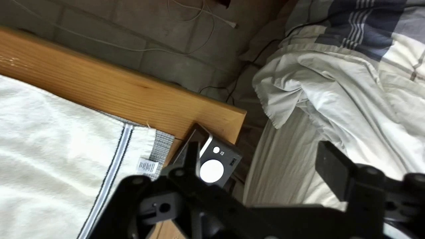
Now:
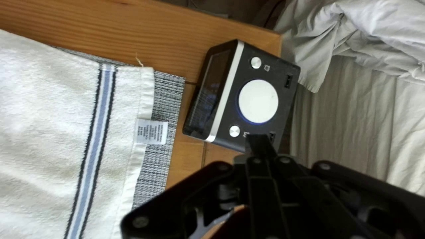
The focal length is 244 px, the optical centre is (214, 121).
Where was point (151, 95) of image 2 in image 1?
[151, 145]
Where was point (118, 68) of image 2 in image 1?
[134, 127]
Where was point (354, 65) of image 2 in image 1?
[307, 119]
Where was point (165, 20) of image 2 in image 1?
[170, 99]
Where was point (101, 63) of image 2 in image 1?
[125, 123]
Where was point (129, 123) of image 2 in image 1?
[135, 159]
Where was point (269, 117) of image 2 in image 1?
[216, 180]
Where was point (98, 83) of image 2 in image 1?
[121, 135]
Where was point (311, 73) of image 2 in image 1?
[278, 114]
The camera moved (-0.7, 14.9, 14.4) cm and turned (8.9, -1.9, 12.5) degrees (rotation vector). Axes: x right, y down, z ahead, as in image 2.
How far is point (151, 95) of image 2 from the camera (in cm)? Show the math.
In image 1: (151, 145)
Lens distortion: small
Corrected for the turn = (151, 145) rotated by (-8.9, 1.9, -12.5) degrees = (169, 196)
Disparity in y = 196 − 95 = 101 px
Pixels from centre = 196 − 121 = 75 px
Depth = (focal length × move down − pixels from centre × move ahead) / disparity = (244 × 14.9 − 75 × 14.4) / 101 = (3635.6 − 1080) / 101 = 2555.6 / 101 = 25.3 cm
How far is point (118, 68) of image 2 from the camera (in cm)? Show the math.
In image 1: (134, 127)
Lens distortion: small
Corrected for the turn = (134, 127) rotated by (-8.9, 1.9, -12.5) degrees = (149, 181)
Disparity in y = 181 − 68 = 113 px
Pixels from centre = 181 − 121 = 60 px
Depth = (focal length × move down − pixels from centre × move ahead) / disparity = (244 × 14.9 − 60 × 14.4) / 113 = (3635.6 − 864) / 113 = 2771.6 / 113 = 24.5 cm
